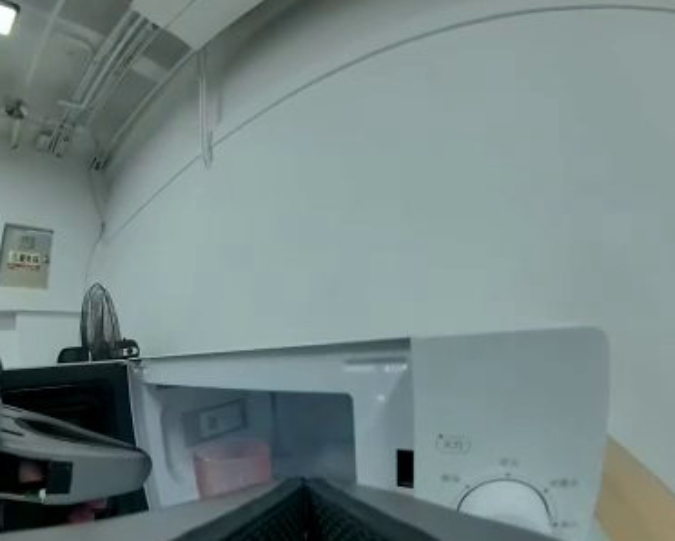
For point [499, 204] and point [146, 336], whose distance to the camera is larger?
point [146, 336]
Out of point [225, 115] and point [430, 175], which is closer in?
point [430, 175]
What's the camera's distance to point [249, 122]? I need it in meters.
1.28
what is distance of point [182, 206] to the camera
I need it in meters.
1.42
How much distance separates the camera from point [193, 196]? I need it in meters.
1.38
